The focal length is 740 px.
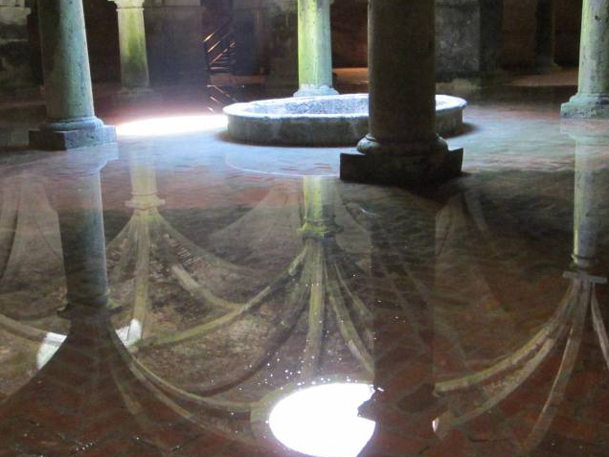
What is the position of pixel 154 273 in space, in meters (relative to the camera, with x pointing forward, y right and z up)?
(4.37, -0.89, -0.27)

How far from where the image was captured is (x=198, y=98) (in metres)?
17.6

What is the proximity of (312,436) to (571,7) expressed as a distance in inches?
973

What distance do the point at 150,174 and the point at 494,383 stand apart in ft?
17.7

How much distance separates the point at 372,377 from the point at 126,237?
2714 mm

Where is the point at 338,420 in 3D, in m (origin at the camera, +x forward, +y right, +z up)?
(2.62, 0.12, -0.67)

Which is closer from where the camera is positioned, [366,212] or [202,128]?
[366,212]

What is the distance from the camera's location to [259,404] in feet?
9.03

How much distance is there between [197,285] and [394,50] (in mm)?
3373

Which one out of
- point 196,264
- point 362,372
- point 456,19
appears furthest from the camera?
point 456,19

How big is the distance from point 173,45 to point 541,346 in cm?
1803

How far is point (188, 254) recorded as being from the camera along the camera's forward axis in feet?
15.5

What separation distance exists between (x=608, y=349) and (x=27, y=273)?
3241 millimetres

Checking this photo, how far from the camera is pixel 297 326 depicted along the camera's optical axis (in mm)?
3491

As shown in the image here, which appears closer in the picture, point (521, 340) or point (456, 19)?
point (521, 340)

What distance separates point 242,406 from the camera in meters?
2.74

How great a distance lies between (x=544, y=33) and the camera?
2143 centimetres

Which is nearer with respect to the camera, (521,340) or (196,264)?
(521,340)

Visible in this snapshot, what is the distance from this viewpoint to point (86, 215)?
585 centimetres

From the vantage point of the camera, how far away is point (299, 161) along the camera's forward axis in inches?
323

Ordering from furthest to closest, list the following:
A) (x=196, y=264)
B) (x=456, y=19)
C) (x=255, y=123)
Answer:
(x=456, y=19)
(x=255, y=123)
(x=196, y=264)

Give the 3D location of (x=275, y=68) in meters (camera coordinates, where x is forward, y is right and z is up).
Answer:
(19.41, -0.77, 4.20)

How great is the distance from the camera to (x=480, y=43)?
16828mm
